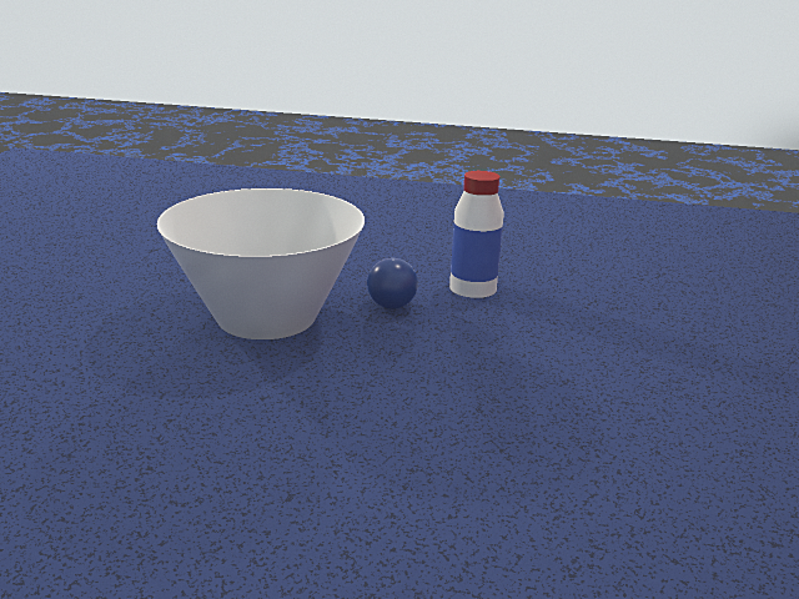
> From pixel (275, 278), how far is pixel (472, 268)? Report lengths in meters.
0.197 m.
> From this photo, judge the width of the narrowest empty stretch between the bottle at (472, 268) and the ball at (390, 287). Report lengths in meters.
0.043 m.
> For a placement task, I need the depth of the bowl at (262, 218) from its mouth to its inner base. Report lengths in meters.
0.081 m.
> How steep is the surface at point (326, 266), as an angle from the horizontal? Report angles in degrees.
66 deg.
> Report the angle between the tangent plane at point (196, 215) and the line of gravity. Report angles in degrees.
24 deg.
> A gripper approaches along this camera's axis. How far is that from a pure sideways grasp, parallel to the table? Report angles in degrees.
25 deg.
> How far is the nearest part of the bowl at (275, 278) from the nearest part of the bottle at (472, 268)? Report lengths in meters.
0.091 m.
